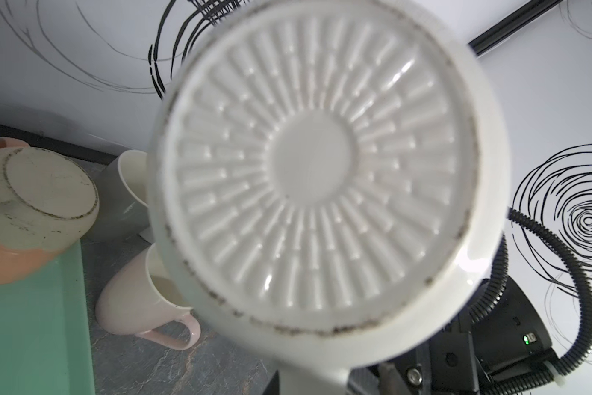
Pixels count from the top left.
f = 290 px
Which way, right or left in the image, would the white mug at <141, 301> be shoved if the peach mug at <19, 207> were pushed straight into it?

right

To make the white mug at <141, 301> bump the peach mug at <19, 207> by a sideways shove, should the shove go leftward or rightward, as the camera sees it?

leftward

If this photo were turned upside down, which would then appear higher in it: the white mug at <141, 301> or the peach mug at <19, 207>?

the white mug

